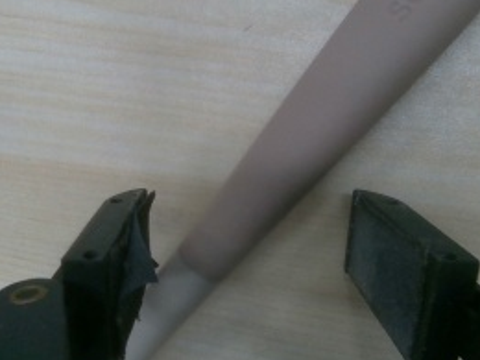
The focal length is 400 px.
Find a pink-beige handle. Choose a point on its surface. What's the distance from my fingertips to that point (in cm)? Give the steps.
Where the fingertips would meet: pixel (243, 213), depth: about 11.2 cm
Pink-beige handle: pixel (418, 6), depth: about 9.3 cm
Ahead = object depth - fingertip depth = 9.3 - 11.2 = -1.9 cm
Right of the fingertips: about 3.9 cm
Down from the fingertips: about -4.9 cm
Distance = sqrt(ahead^2 + right^2 + down^2) = sqrt((-1.9)^2 + 3.9^2 + (-4.9)^2) = 6.5 cm
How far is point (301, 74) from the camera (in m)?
0.110
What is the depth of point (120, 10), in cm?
12.2
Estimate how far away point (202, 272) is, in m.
0.117
